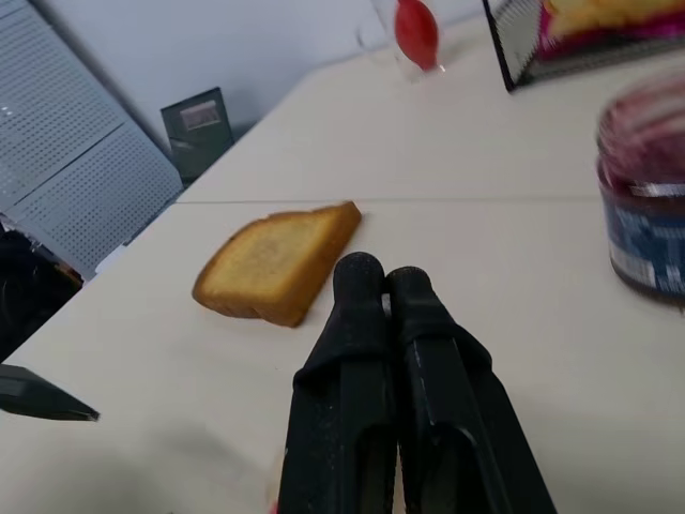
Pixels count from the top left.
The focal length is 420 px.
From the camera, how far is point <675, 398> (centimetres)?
About 15.3 centimetres.

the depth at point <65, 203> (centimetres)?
About 125.9 centimetres.

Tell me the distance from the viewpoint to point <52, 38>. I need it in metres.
About 1.213 metres.

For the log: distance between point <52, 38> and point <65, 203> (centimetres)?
About 48.1 centimetres.

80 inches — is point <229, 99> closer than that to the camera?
Yes.

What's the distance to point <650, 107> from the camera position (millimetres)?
About 152 millimetres.

